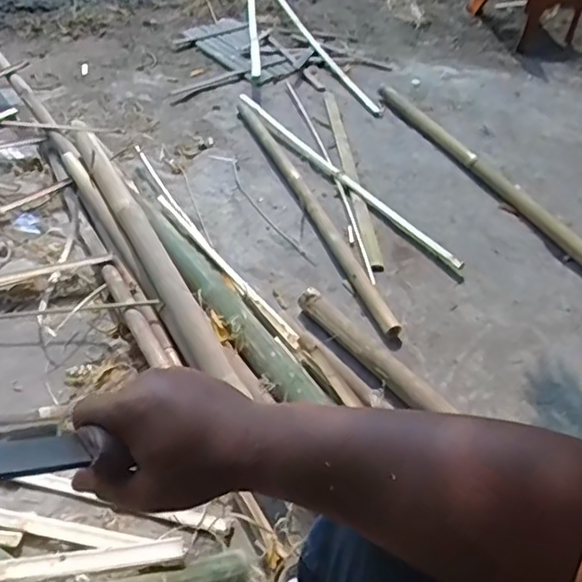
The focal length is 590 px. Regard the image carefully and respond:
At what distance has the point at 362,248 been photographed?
4.446 ft

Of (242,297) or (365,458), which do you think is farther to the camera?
(242,297)

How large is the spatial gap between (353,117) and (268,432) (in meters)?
1.687

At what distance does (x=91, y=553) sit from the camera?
77.3cm

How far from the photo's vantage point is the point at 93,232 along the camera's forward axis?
128.2cm

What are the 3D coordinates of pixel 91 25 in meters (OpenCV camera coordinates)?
(-0.798, -1.063, 2.356)

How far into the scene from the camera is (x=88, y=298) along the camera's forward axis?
45.04 inches

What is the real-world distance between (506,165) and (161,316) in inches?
48.26

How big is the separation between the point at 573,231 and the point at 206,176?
976 mm

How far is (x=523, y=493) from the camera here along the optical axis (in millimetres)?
309

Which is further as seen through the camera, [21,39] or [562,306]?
[21,39]

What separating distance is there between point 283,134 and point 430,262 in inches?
23.02

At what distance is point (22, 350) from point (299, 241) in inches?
24.68

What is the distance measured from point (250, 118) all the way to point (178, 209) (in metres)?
0.521

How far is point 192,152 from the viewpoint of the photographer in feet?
5.449

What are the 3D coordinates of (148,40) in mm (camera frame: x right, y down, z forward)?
(-561, -985, 2319)

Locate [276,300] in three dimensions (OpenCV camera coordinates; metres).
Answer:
(-0.029, 0.020, 1.202)

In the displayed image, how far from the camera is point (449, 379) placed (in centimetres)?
111.2

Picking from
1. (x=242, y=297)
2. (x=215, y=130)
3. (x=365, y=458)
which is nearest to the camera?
(x=365, y=458)

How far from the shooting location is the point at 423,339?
118.2 centimetres

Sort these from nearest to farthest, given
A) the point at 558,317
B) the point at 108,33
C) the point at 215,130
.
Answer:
the point at 558,317, the point at 215,130, the point at 108,33

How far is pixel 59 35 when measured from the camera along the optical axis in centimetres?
226.9

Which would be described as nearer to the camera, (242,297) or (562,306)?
(242,297)
